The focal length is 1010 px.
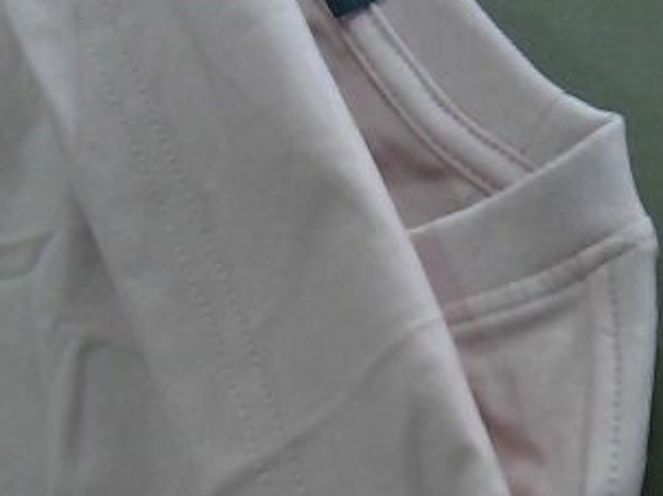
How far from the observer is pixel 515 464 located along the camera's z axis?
0.18 meters

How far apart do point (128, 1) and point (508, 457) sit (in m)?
0.12

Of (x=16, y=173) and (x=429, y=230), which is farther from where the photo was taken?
(x=16, y=173)

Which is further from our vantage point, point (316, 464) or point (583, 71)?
point (583, 71)

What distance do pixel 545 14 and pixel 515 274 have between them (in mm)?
55

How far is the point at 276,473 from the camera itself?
0.606ft

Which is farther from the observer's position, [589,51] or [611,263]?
[589,51]

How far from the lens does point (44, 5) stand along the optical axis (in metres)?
0.22

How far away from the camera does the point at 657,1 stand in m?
0.20

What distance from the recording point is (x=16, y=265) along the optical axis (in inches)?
8.50

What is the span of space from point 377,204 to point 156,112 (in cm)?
5.1

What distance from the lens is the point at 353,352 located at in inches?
7.01

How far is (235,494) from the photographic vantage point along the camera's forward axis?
0.19 m

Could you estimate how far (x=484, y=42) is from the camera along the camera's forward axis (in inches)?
7.87

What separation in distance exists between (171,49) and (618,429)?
0.364 ft

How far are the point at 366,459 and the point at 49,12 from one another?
0.11m

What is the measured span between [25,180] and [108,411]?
0.167 ft

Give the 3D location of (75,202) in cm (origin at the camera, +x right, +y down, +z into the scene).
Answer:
(-5.1, -0.9, 21.3)

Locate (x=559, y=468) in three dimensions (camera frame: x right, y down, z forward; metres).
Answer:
(0.040, 0.039, 0.174)

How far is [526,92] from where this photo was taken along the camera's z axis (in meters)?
0.20

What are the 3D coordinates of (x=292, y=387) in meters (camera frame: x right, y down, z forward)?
(-0.007, 0.026, 0.185)
